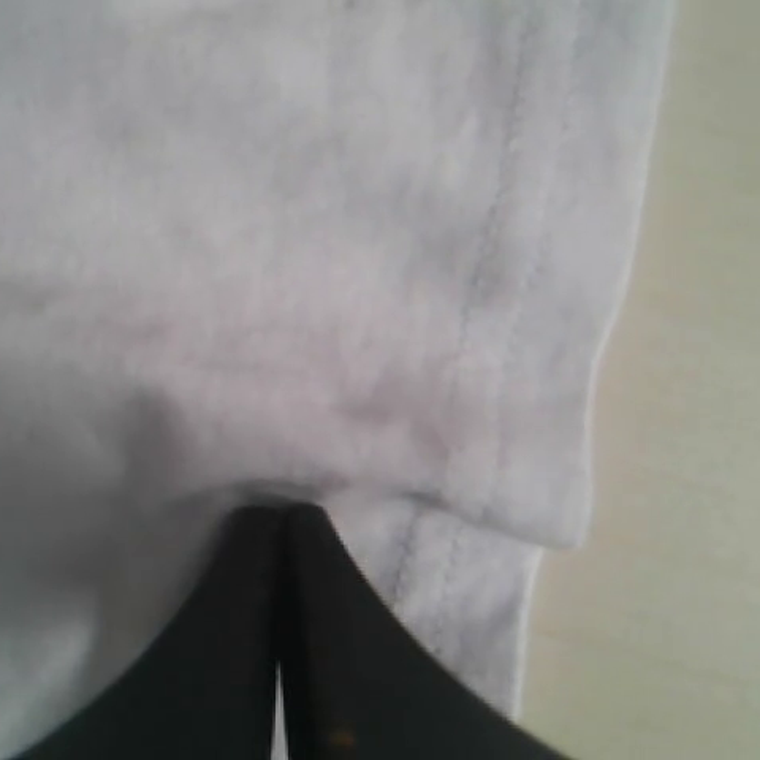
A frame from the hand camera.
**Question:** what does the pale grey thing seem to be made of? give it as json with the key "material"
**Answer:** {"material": "fabric"}

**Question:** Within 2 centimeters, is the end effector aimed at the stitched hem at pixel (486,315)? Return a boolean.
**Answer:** False

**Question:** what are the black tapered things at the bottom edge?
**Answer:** they look like the fingers of the gripper.

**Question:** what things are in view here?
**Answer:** there's a folded pale grey cloth with stitched edges, a light tan surface and two black gripper fingers.

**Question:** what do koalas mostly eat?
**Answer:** koalas mostly eat eucalyptus leaves.

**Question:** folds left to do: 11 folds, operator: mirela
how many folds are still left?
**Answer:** 11 folds

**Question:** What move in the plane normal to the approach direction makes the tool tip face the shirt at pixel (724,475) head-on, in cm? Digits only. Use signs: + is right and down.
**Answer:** 6.8, -1.1

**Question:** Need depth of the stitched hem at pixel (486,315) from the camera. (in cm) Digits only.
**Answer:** 12.2

